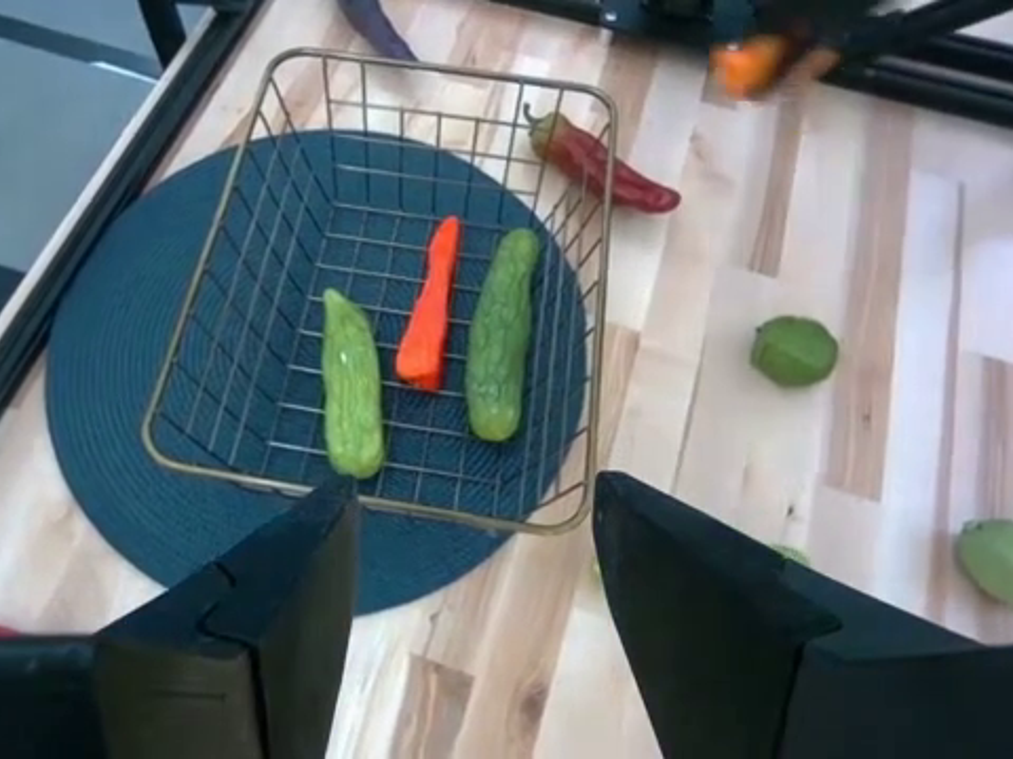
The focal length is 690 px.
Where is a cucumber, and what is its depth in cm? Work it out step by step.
Position in the image: (501, 323)
Opposite edges: (469, 331), (530, 338)
Size in pixels = √((530 − 469)² + (338 − 331)²) = 61 px
Actual size ≈ 4.1 cm
Depth = focal length × actual size ÷ size in pixels = 690 × 4.1 ÷ 61 = 46.4 cm
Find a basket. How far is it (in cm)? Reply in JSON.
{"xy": [385, 148], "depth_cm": 56.3}
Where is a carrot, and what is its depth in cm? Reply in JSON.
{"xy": [421, 351], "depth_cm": 45.8}
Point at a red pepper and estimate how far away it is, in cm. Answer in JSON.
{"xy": [566, 146], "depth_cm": 53.0}
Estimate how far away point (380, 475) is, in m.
0.452
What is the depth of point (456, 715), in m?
0.400
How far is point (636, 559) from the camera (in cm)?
8.9
